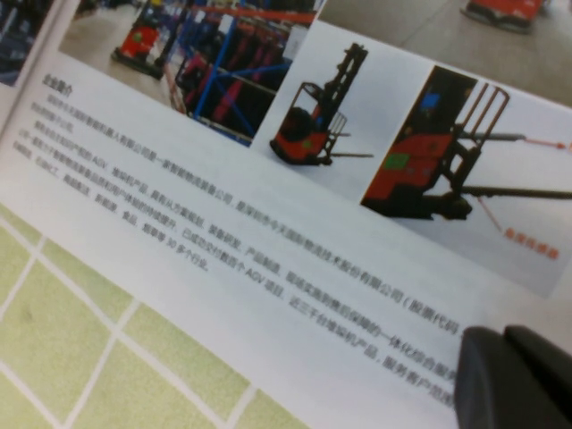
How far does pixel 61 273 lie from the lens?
7.44 inches

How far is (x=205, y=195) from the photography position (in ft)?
0.552

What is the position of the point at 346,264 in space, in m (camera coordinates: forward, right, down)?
(0.148, 0.017, 0.010)

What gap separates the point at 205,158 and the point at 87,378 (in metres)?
0.083

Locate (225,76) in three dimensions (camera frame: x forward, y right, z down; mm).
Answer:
(171, -18, -47)

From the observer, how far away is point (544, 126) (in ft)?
0.440

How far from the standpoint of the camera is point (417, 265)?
14.1cm

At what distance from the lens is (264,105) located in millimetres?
164

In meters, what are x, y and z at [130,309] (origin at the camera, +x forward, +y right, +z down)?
(0.176, -0.050, 0.027)

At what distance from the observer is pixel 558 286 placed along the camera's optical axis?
0.423 ft

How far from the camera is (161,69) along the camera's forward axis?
18.1 cm

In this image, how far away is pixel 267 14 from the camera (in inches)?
6.62

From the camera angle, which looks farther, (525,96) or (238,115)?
(238,115)

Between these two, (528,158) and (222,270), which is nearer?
(528,158)

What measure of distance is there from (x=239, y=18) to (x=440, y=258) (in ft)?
0.318

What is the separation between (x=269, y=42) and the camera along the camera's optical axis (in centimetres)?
16.7

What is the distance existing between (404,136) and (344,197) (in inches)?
0.90

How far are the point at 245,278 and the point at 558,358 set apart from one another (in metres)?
0.086

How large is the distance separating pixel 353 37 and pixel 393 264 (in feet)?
0.219

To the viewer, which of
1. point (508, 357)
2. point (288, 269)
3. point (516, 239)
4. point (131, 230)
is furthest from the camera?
point (131, 230)

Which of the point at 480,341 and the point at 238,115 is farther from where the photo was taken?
the point at 238,115

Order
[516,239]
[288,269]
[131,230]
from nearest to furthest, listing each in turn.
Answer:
[516,239] < [288,269] < [131,230]

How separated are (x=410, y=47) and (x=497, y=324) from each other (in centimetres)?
7.7
